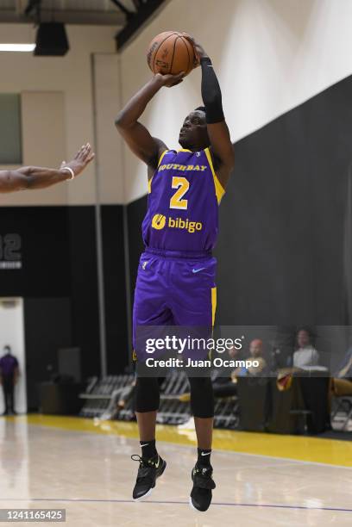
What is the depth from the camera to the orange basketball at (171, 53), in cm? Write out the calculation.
Edge pixels: (147, 55), (196, 55)
Physical span across the line of sight ≈ 28.9 cm
Span in the image = 196 - 147 = 49 px
Focal length ≈ 1740 px
Depth = focal length * physical span / span in the image = 1740 * 28.9 / 49 = 1026.2 cm
